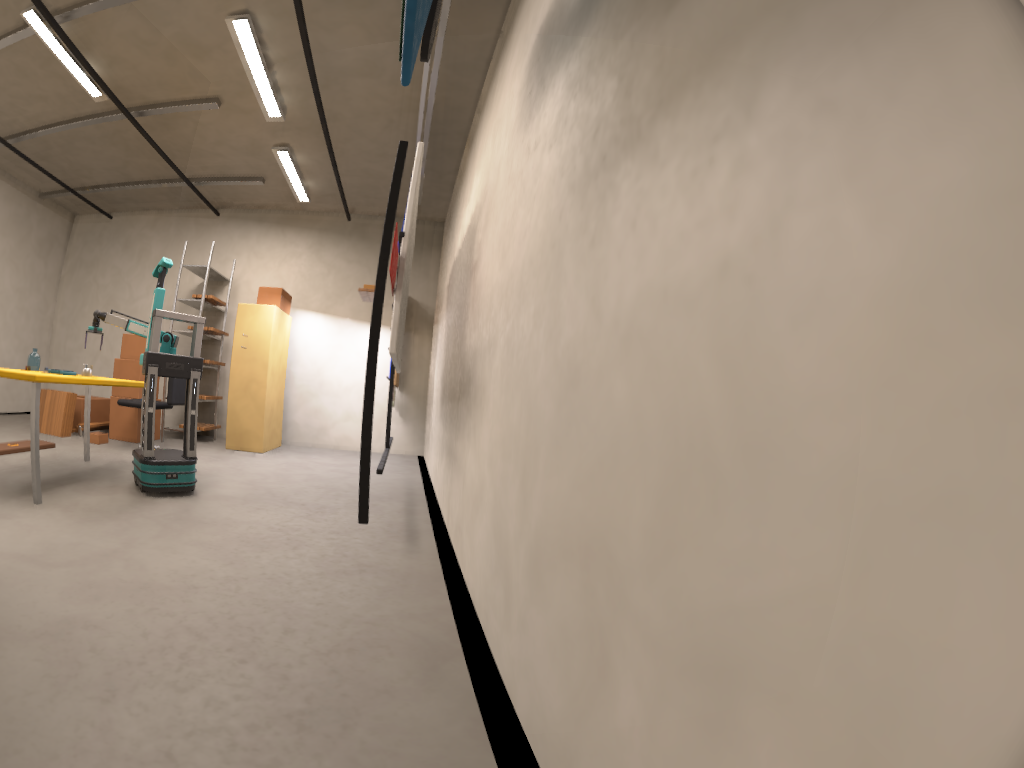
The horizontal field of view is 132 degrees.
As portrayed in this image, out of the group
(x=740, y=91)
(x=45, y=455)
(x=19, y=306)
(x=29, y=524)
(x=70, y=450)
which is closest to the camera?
(x=740, y=91)

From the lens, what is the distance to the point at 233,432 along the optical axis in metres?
4.909

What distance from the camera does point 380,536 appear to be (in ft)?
8.348

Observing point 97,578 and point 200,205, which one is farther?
point 200,205

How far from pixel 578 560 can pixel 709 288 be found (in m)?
0.532

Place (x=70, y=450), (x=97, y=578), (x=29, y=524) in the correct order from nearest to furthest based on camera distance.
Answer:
(x=97, y=578), (x=29, y=524), (x=70, y=450)

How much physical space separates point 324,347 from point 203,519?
4.414m

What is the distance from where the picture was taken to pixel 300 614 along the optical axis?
4.639 feet

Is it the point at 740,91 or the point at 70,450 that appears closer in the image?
the point at 740,91

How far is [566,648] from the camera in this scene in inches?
29.87

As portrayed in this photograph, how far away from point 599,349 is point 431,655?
1.186 meters

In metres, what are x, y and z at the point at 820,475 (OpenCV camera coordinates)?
(0.252, 0.075, 0.299)

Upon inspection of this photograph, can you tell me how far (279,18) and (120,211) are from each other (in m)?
6.015

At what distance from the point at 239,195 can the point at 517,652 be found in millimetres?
7076

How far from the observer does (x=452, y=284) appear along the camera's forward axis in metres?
3.966

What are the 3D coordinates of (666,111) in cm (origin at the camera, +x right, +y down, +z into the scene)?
(23.2, -40.8, 55.4)

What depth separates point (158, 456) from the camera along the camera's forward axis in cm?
253.5

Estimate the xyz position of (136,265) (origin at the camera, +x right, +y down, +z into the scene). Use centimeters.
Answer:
(-638.3, -201.4, 549.2)

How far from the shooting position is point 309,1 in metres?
2.200

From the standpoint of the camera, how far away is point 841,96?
0.257 meters

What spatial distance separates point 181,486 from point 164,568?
1409 mm

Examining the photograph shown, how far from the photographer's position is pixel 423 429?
6.626 metres

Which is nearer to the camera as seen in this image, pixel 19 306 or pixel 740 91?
pixel 740 91
